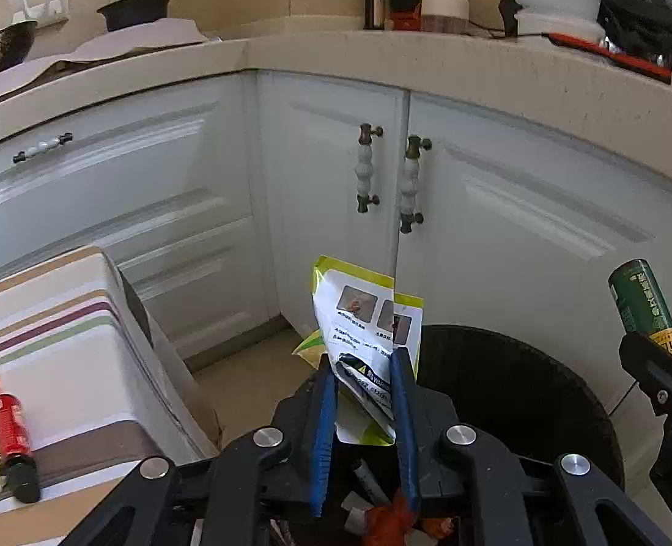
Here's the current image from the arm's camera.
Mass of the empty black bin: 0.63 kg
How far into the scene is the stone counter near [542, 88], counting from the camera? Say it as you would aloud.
Nine inches.

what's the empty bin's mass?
The empty black bin has a mass of 0.63 kg.

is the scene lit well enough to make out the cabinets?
yes, clearly lit

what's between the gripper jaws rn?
a white and yellow-green packet

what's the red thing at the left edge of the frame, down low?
a red bottle or can with a black end

